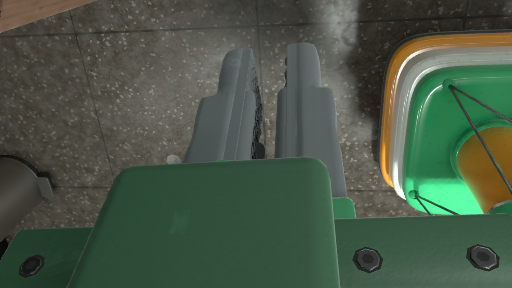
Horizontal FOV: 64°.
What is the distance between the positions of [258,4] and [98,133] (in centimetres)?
75.1

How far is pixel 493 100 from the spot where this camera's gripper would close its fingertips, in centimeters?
99.0

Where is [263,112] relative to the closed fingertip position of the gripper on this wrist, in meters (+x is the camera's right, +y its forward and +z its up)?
(0.019, 1.227, 0.081)

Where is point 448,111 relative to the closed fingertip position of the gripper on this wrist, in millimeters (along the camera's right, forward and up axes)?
(463, 840, 54)

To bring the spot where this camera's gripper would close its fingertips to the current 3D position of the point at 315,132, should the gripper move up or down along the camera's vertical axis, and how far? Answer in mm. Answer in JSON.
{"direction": "down", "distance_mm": 22}

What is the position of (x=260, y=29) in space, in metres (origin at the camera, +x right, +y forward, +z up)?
(0.014, 1.255, 0.352)

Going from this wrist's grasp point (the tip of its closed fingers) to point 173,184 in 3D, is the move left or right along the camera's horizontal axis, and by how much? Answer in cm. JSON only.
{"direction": "left", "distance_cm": 1.8}

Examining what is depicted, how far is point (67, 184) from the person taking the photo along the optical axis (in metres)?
1.629

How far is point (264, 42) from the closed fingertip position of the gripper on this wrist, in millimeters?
1154

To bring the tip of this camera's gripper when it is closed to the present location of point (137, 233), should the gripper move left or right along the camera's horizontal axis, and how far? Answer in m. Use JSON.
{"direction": "left", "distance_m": 0.021}

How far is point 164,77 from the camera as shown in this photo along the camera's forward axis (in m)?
1.367

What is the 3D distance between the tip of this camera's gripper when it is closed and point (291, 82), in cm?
3.0

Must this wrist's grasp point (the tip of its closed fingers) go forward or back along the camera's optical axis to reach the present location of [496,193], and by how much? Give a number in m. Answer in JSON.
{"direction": "forward", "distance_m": 0.659}

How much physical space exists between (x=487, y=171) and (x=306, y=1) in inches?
26.63

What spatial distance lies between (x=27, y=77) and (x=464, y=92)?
4.501 ft

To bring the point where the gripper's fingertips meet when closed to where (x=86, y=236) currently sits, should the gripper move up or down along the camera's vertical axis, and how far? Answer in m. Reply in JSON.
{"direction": "down", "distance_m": 0.043}

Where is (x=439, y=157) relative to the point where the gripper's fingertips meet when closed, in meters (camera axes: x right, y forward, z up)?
(0.468, 0.899, -0.060)

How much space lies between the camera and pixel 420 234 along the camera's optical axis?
0.069 metres

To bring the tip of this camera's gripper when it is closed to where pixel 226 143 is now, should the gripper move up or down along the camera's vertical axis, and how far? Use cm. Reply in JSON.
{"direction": "down", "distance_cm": 2.5}

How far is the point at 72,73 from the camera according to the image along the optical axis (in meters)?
1.400
